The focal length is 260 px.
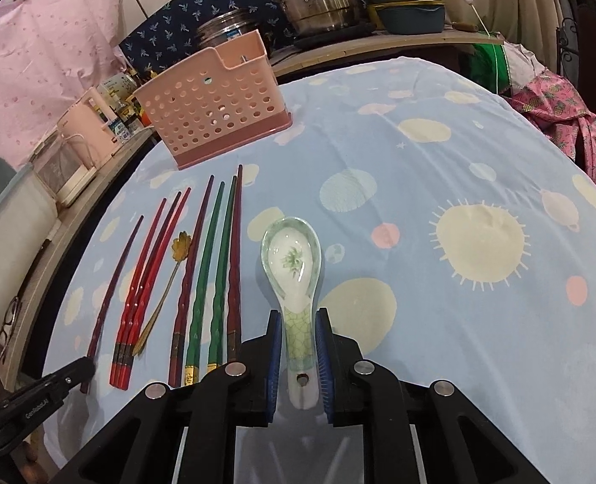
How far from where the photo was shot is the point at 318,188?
0.704ft

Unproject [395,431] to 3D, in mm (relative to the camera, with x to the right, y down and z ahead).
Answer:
(23, 43, 46)

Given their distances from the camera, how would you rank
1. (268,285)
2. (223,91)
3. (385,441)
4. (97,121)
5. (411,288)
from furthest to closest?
(97,121) → (223,91) → (268,285) → (411,288) → (385,441)

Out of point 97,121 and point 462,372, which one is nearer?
point 462,372

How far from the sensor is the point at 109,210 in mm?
403

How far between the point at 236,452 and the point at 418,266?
0.147m

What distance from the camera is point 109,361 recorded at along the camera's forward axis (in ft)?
0.570

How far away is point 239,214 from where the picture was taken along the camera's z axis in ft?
0.745

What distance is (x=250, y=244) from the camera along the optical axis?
20.0 cm

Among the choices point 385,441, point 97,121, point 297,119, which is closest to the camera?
point 385,441

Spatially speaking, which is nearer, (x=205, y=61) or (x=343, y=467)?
(x=343, y=467)

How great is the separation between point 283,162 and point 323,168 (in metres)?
0.050

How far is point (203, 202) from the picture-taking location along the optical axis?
0.264 m

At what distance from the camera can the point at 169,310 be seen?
188mm

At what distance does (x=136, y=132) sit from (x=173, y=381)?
1.034m

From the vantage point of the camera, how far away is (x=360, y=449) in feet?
0.293

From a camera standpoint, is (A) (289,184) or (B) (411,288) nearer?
(B) (411,288)

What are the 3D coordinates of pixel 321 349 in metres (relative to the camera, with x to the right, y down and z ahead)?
(0.008, 0.037, 0.085)

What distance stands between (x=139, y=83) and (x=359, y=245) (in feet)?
4.371

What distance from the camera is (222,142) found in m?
0.334

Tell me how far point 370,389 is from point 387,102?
327 millimetres

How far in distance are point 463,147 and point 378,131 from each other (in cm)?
9.0

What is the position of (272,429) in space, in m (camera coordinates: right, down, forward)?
(-0.013, 0.095, 0.108)
